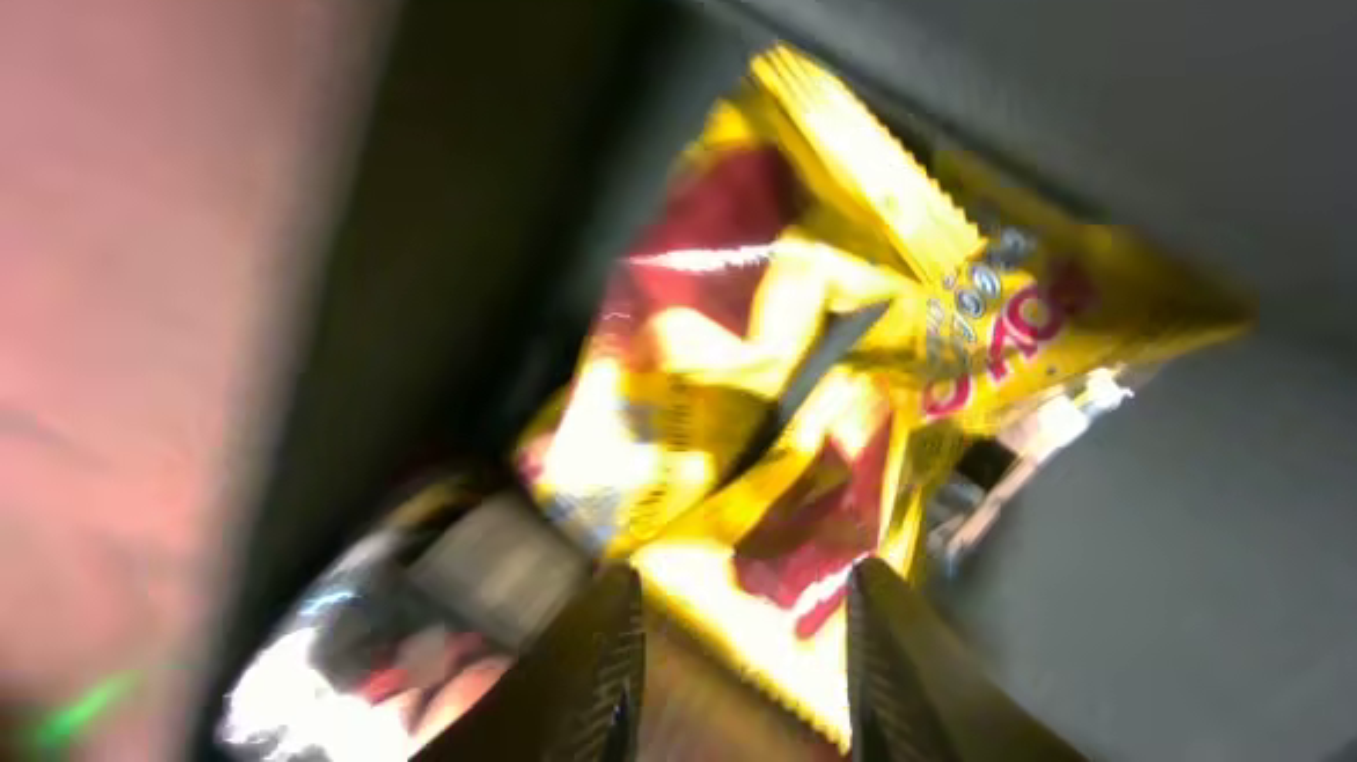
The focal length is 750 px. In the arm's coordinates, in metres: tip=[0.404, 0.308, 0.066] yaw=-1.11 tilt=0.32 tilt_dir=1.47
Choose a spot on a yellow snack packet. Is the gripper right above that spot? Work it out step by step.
Yellow snack packet: pixel (749, 563)
Where the gripper would land: (791, 493)
Offset right in the image ≈ -0.006 m
Offset up in the image ≈ -0.013 m
Image right, in the arm's axes = (cos(yaw), sin(yaw)) = (cos(-1.11), sin(-1.11)) = (0.445, -0.896)
Image up, in the arm's axes = (-sin(yaw), cos(yaw)) = (0.896, 0.445)
Move = offset right · image right + offset up · image up = -0.006 · (0.445, -0.896) + (-0.013) · (0.896, 0.445) = (-0.014, 0.000) m
Goal = tip + move = (0.404, 0.308) + (-0.014, 0.000) = (0.390, 0.308) m
Length of the move = √((-0.014)² + 0.000²) = 0.014 m
Lined up (within 0.02 m)? 0.014 < 0.02, so yes
